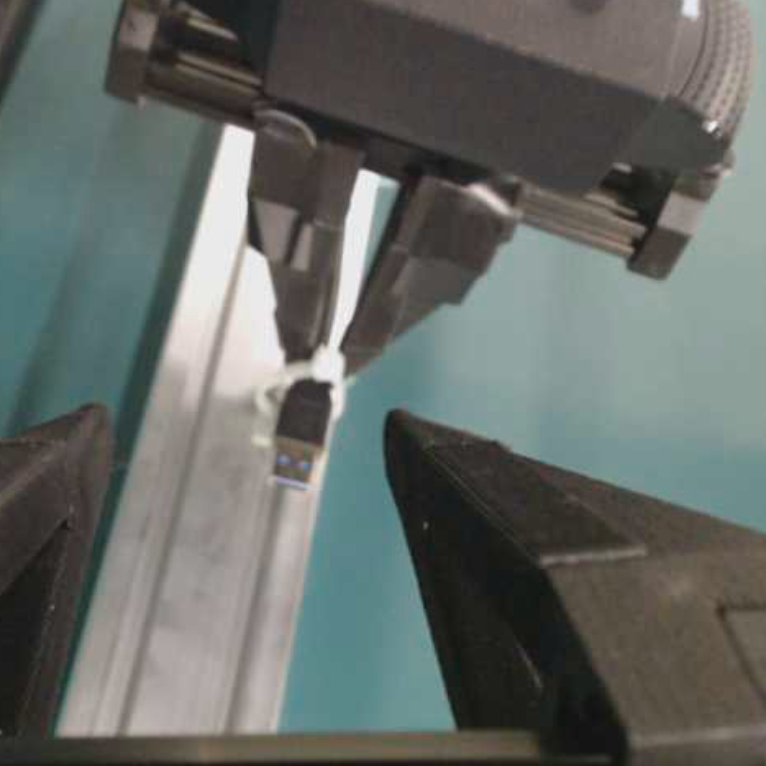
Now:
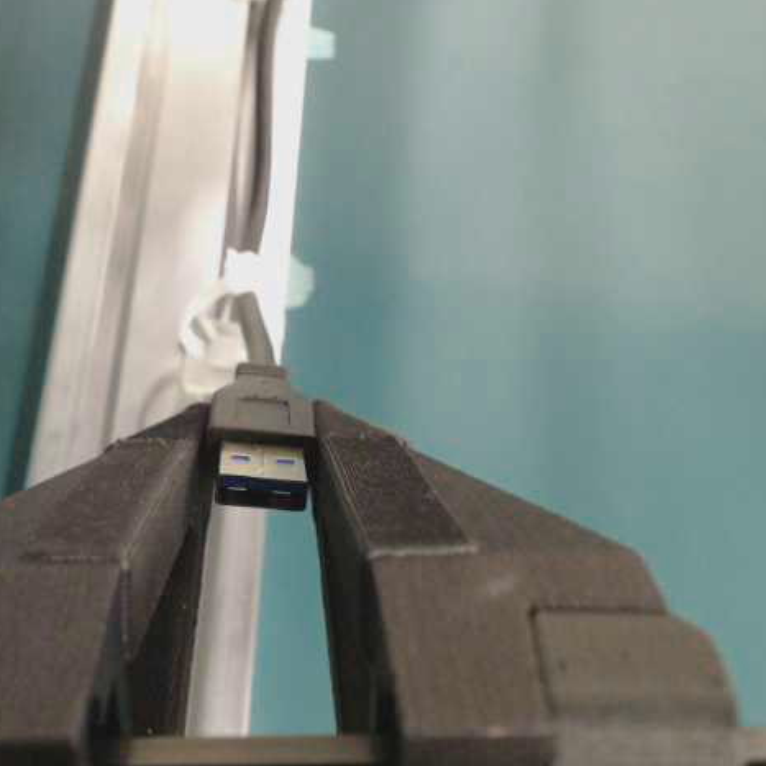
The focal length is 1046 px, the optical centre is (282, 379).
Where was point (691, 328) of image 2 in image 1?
[671, 449]
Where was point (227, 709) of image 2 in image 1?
[261, 705]
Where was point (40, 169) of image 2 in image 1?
[148, 248]
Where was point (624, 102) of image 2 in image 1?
hidden
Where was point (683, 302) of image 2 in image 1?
[667, 426]
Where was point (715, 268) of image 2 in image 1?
[698, 401]
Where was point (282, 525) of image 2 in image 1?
[317, 566]
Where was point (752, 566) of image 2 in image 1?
hidden
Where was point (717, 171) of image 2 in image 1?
[708, 321]
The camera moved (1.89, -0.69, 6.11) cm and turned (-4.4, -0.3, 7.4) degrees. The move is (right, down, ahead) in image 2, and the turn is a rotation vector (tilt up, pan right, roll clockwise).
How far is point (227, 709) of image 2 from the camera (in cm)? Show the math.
Same point in image 1: (261, 705)
Lens distortion: small
Corrected for the turn = (261, 705) rotated by (4.4, 0.3, -7.4) degrees = (303, 619)
Parallax in y = 619 - 709 = -90 px
Pixels from centre = 619 - 379 = 240 px
Depth = (focal length × move down - pixels from centre × move ahead) / parallax = (1046 × (-0.69) - 240 × 6.11) / (-90) = (-721.74 - 1466.4) / (-90) = -2188.14 / (-90) = 24.3 cm
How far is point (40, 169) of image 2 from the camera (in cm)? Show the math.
Same point in image 1: (148, 248)
Lens distortion: small
Corrected for the turn = (148, 248) rotated by (4.4, 0.3, -7.4) degrees = (131, 184)
Parallax in x = 131 - 40 = 91 px
Pixels from centre = 131 - 282 = -151 px
Depth = (focal length × move right - pixels from centre × move ahead) / parallax = (1046 × 1.89 - (-151) × 6.11) / 91 = (1976.94 - (-922.61)) / 91 = 2899.55 / 91 = 31.9 cm
